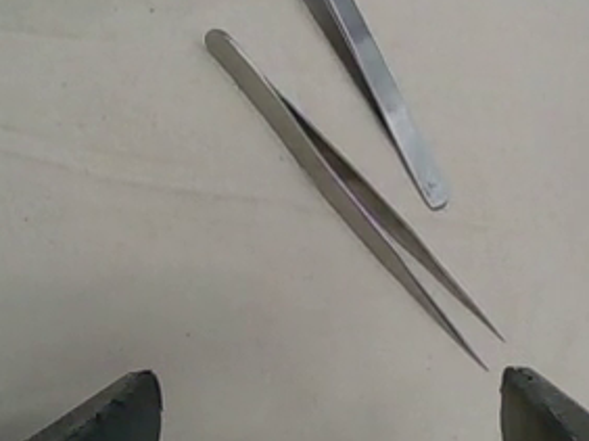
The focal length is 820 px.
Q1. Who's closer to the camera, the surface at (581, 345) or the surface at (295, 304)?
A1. Weighing the surface at (581, 345) against the surface at (295, 304) for camera distance, the nearer is the surface at (295, 304).

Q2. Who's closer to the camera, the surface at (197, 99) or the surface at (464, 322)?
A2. Weighing the surface at (197, 99) against the surface at (464, 322) for camera distance, the nearer is the surface at (197, 99).

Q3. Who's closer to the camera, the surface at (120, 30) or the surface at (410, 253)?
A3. Weighing the surface at (120, 30) against the surface at (410, 253) for camera distance, the nearer is the surface at (120, 30).

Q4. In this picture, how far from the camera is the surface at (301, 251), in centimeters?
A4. In this image, the depth of the surface at (301, 251) is roughly 22.4 cm.

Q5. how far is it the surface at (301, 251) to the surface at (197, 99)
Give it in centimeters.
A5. The segment joining the surface at (301, 251) and the surface at (197, 99) has a length of 4.9 cm.

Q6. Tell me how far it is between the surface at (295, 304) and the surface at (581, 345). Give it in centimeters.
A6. The actual distance between the surface at (295, 304) and the surface at (581, 345) is close to 11.9 cm.

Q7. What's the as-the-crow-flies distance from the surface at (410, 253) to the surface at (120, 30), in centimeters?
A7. The surface at (120, 30) lies at a distance from the surface at (410, 253) of about 10.3 cm.

